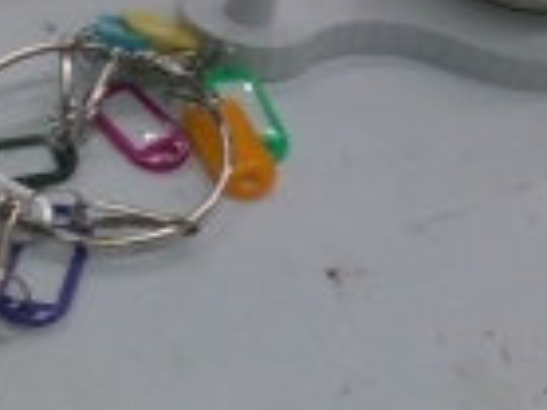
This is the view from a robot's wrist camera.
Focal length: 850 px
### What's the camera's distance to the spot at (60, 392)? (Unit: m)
0.219

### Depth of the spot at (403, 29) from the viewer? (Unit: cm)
36.4

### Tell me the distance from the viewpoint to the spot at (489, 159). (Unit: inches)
12.9

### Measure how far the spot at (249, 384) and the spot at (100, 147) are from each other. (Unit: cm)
10.3

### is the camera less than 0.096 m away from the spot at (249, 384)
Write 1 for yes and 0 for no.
0

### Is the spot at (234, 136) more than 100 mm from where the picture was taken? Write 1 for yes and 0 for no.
1

